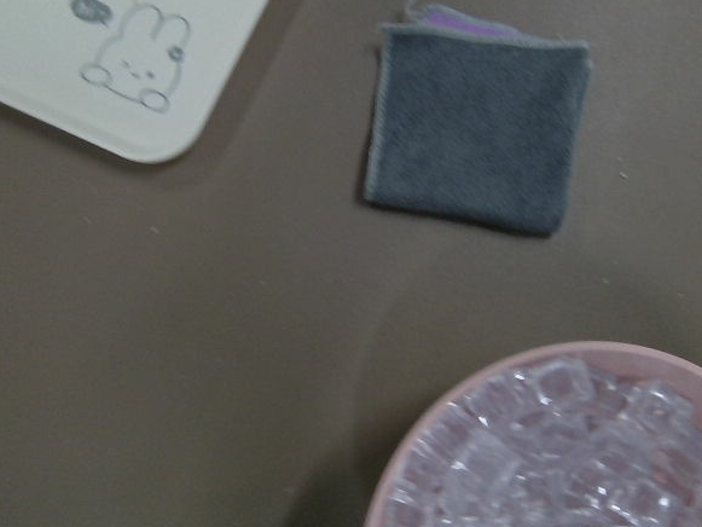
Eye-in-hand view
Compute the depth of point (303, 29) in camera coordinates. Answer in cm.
35.8 centimeters
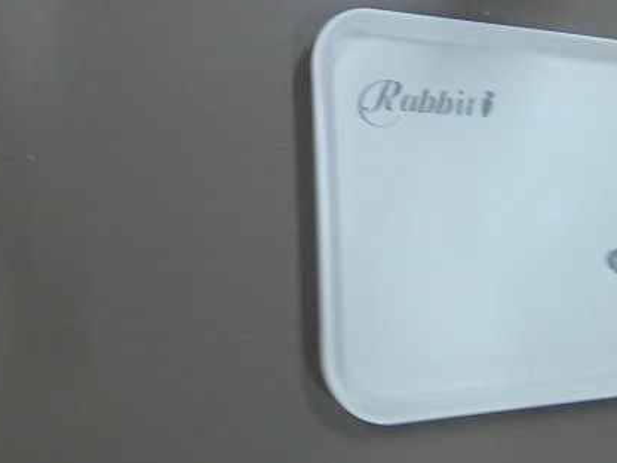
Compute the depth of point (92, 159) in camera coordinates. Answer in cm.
32.6 centimeters
